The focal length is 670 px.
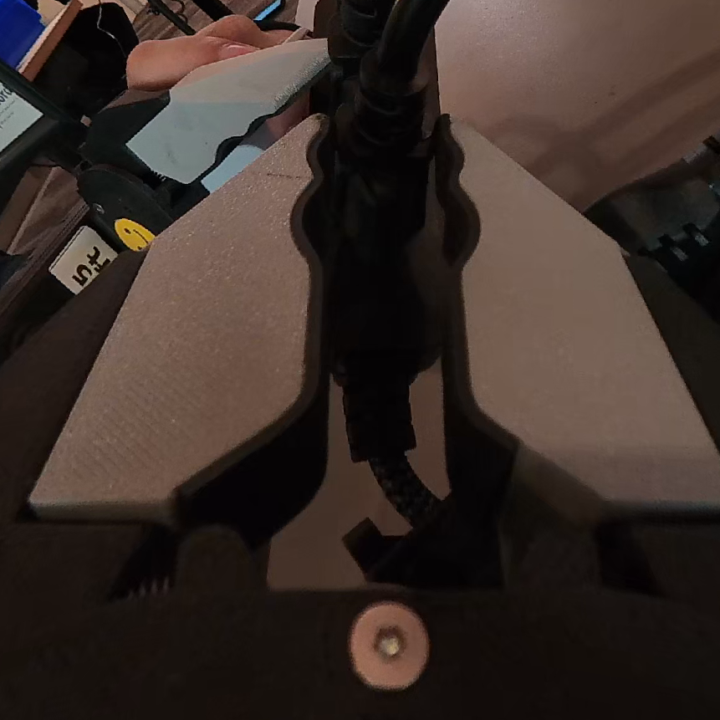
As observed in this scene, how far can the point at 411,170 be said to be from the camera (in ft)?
0.418

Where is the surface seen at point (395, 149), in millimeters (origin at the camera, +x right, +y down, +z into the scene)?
(7, -41, 123)

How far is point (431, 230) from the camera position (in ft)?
0.459

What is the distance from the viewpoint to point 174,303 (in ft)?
0.287

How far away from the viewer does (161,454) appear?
0.073m

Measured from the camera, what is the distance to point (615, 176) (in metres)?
0.199

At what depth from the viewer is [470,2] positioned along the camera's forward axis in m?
0.301

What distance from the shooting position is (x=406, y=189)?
0.425 ft

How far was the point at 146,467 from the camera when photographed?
0.235 ft

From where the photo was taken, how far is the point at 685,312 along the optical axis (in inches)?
3.33
